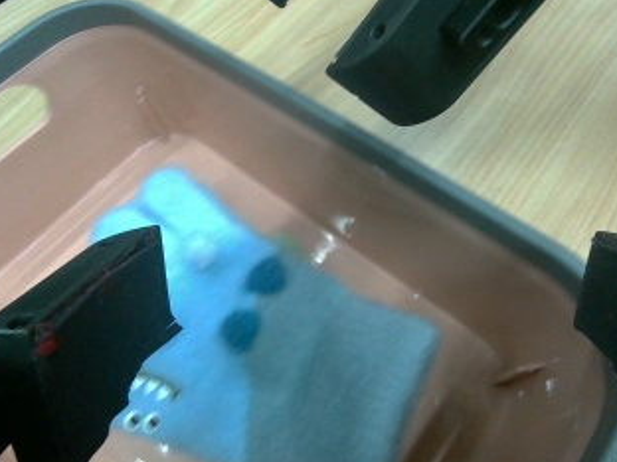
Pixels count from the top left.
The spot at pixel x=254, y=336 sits 5.7 inches from the camera.
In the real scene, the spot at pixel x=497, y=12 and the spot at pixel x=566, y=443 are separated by 4.4 inches, point to point.
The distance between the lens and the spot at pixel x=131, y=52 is 8.5 inches.
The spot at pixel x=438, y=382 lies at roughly 7.3 inches from the camera.
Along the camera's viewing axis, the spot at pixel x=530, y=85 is 9.9 inches out.
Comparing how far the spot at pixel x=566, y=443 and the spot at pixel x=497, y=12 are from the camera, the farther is the spot at pixel x=566, y=443.
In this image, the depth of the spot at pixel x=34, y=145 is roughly 8.8 inches.
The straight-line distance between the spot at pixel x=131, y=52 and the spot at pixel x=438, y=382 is 8.4 inches.
